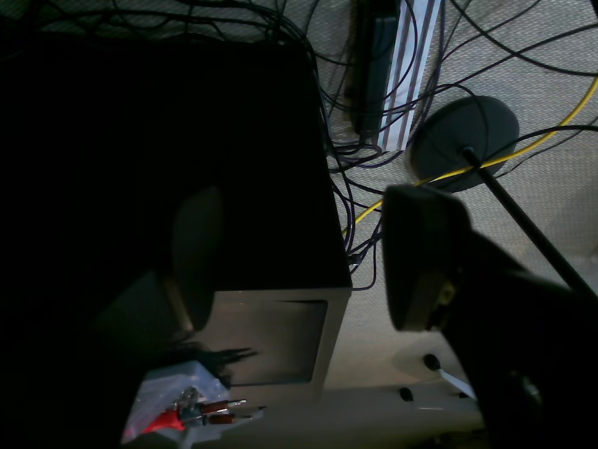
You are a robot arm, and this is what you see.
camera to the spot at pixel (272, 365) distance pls roughly 0.315 meters
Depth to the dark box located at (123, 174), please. roughly 0.319 meters
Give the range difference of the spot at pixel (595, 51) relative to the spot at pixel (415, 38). roughly 0.122 meters
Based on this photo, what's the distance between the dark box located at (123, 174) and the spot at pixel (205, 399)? roughly 0.218 meters
